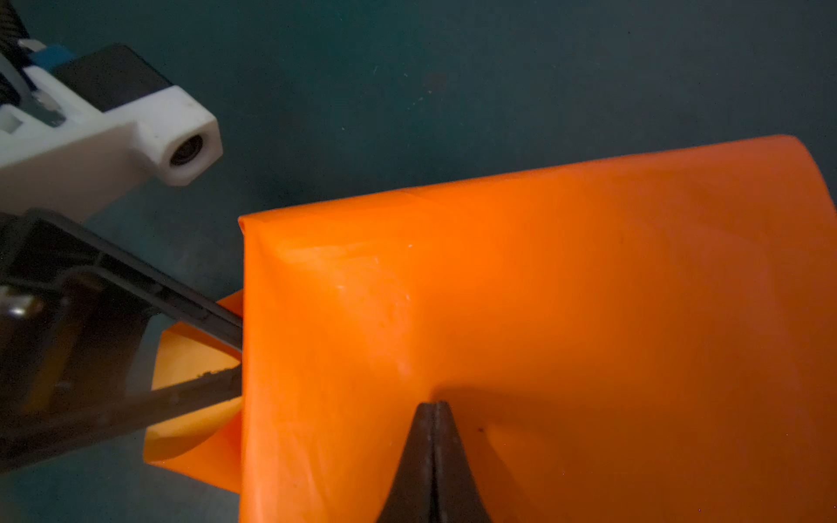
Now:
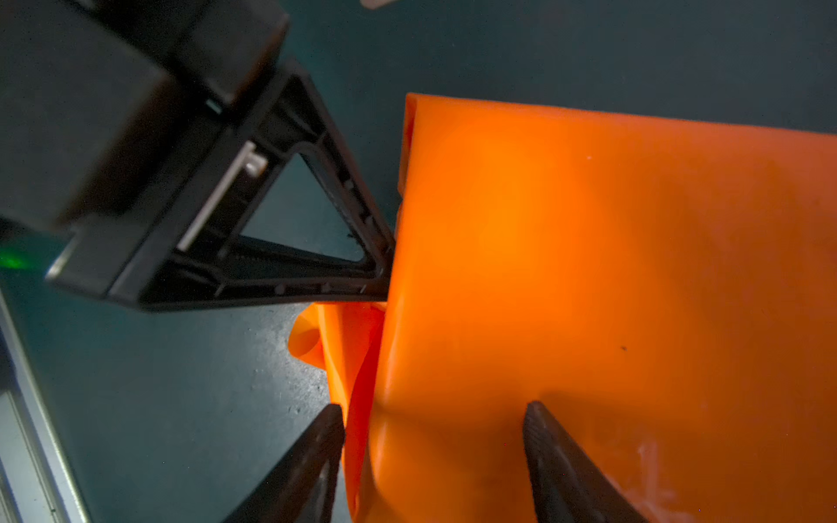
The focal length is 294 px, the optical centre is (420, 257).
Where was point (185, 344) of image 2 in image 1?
[92, 498]
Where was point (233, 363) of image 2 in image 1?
[150, 508]
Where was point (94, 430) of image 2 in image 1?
out of view
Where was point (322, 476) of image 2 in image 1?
on the gripper
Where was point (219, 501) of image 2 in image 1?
out of view
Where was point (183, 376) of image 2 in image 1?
out of view
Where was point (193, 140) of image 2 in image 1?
out of view
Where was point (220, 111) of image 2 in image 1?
out of view
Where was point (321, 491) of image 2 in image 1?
on the gripper
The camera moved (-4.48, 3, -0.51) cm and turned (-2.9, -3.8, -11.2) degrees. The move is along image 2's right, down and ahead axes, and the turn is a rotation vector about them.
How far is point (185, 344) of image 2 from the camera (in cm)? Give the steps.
Match in image 1: (92, 498)
Lens distortion: small, but non-square pixels can throw off triangulation
Depth ~ 19.7 cm
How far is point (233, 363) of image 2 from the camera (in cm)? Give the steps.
Match in image 1: (150, 508)
Lens distortion: small, but non-square pixels can throw off triangulation
Depth ~ 19.1 cm
